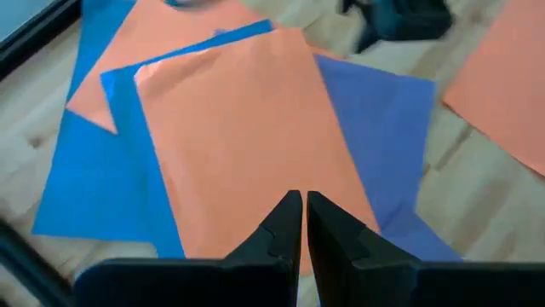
line length the orange sheet near (247, 136) to point (97, 55): 21.8 centimetres.
line length point (180, 221) to point (291, 122): 18.2 centimetres.
line length point (444, 101) to point (437, 69): 4.8 centimetres.
